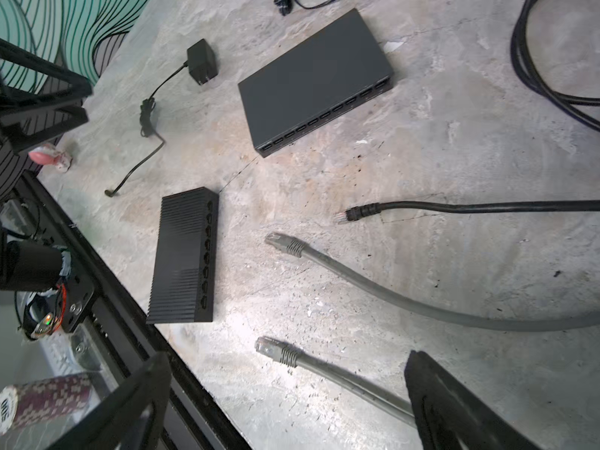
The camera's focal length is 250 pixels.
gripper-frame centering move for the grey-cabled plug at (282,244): left by 0.1 inches, down by 1.8 inches
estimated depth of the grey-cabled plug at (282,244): 9.9 inches
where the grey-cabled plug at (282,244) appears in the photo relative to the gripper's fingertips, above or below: above
